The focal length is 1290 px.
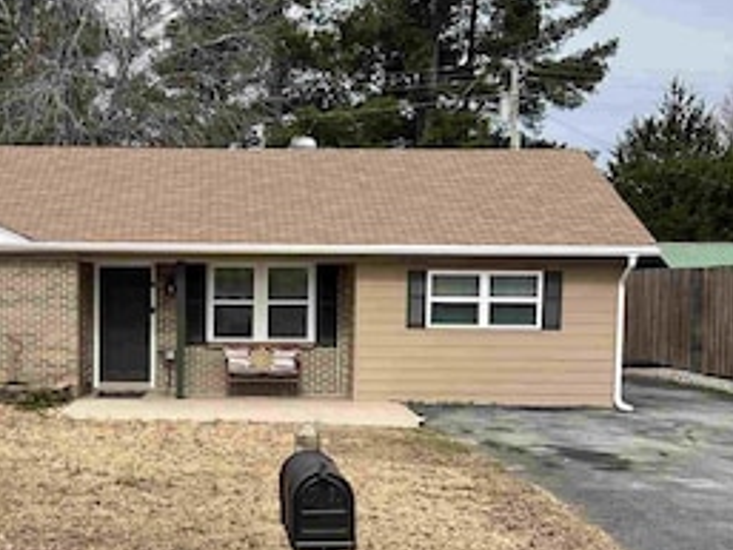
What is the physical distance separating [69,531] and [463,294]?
10791 mm

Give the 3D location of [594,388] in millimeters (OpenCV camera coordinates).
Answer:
(3085, 1588, 18281)

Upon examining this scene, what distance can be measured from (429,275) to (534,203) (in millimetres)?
2220

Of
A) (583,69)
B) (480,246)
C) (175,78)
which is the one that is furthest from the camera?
(583,69)

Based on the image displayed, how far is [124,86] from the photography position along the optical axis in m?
30.1

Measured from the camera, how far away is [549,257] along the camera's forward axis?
59.3 ft

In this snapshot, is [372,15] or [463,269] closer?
[463,269]

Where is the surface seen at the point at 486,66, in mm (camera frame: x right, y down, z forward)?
(3176, -5656, 36927)

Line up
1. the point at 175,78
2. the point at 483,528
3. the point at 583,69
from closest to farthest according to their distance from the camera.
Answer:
the point at 483,528 → the point at 175,78 → the point at 583,69

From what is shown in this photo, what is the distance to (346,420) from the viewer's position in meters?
15.3

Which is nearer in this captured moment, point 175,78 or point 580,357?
point 580,357

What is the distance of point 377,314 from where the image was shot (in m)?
18.1

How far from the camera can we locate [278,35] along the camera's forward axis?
34.0m

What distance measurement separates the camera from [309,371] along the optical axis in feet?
59.8

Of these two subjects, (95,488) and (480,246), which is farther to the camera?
(480,246)

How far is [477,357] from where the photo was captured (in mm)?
18212

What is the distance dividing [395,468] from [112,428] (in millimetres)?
3915

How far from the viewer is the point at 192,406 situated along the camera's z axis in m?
16.7

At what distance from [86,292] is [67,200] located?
1.65 m

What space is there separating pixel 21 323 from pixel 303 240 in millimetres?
4029

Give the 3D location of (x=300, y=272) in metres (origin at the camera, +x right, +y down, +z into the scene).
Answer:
(-0.93, -0.04, 18.27)

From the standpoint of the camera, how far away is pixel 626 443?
47.2 feet

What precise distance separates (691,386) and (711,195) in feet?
59.3
